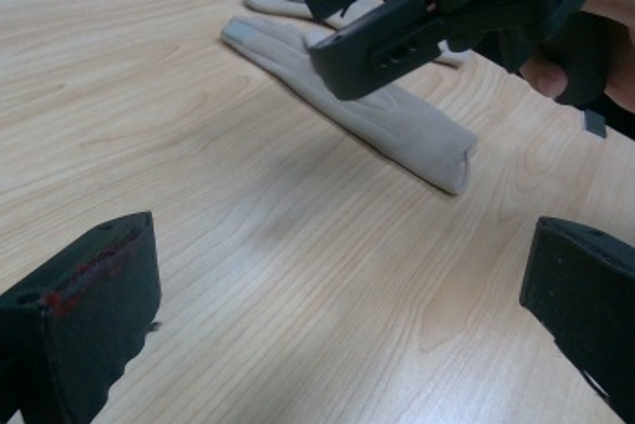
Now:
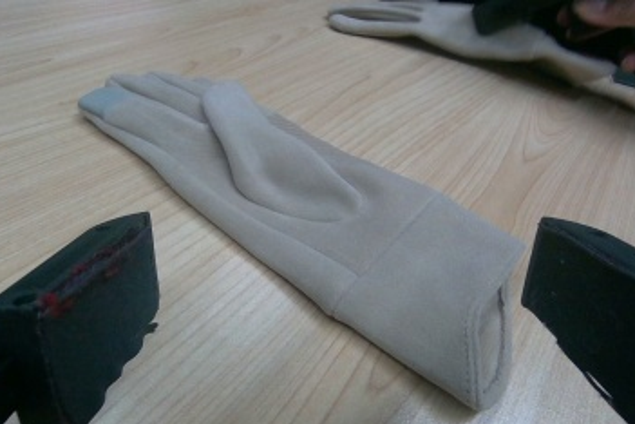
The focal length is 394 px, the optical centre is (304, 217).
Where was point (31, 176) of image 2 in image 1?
[64, 235]
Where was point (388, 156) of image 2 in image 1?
[382, 216]
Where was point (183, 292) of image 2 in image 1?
[210, 362]
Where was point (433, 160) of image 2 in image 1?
[421, 221]
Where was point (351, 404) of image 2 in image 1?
out of view
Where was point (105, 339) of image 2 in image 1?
on the gripper
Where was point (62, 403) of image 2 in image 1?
on the gripper
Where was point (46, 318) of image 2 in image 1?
on the gripper
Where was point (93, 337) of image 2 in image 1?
on the gripper
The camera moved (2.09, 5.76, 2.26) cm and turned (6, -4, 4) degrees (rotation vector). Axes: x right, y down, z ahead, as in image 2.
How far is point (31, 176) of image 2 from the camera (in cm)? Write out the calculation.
Match in image 1: (64, 235)
Lens distortion: small
With the camera's turn undone = (64, 235) rotated by (-6, 4, -4) degrees = (101, 291)
Shift in y = 291 - 176 = 115 px
Pixels from centre = 291 - 217 = 74 px
Depth = (focal length · move down - pixels from centre · move ahead) / shift = (394 · 5.76 - 74 · 2.26) / 115 = (2269.44 - 167.24) / 115 = 2102.2 / 115 = 18.3 cm
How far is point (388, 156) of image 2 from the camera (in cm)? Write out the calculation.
Match in image 1: (382, 216)
Lens distortion: small
With the camera's turn undone = (382, 216) rotated by (-6, 4, -4) degrees = (413, 251)
Shift in y = 251 - 156 = 95 px
Pixels from centre = 251 - 217 = 34 px
Depth = (focal length · move down - pixels from centre · move ahead) / shift = (394 · 5.76 - 34 · 2.26) / 95 = (2269.44 - 76.84) / 95 = 2192.6 / 95 = 23.1 cm
